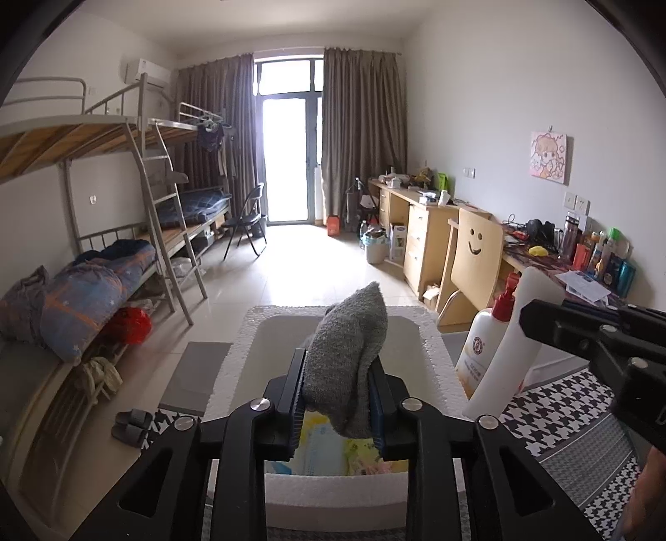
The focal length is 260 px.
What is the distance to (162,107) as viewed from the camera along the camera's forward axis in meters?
2.32

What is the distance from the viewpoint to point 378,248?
2517 millimetres

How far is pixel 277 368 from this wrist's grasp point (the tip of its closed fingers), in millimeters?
131

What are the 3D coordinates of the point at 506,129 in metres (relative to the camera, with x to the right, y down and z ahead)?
(1.224, -1.148, 1.253)

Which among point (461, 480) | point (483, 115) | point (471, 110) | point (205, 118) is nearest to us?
point (461, 480)

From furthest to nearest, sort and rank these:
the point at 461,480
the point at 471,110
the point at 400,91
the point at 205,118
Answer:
the point at 400,91
the point at 205,118
the point at 471,110
the point at 461,480

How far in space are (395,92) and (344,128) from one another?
973mm

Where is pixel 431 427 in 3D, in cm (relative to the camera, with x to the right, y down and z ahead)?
(3.0, 4.2, 6.6)

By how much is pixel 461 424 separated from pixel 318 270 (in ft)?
7.86

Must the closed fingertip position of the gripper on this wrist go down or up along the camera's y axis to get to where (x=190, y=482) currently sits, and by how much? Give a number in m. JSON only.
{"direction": "down", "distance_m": 0.016}

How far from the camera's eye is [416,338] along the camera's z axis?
0.22m

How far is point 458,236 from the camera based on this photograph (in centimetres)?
122.5

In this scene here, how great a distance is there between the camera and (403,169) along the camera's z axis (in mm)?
3341

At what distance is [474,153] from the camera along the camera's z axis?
5.668 feet

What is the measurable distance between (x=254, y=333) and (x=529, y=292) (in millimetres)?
200

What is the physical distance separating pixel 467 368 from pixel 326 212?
3.46 m

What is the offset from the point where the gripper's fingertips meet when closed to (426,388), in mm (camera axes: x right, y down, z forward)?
(73, 44, 54)

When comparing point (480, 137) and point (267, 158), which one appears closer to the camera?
point (480, 137)

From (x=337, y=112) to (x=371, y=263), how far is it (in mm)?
2217

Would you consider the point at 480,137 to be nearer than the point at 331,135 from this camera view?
Yes

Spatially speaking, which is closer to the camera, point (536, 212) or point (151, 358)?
point (536, 212)

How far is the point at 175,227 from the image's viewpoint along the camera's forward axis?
89.91 inches

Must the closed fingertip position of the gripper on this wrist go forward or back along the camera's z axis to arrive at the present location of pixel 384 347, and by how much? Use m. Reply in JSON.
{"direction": "forward", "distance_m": 0.113}

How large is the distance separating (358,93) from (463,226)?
294.9 cm

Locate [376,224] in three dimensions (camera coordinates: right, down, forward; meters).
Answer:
(0.485, -0.762, 2.883)

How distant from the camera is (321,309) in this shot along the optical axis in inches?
9.42

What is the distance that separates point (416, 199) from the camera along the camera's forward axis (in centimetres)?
187.7
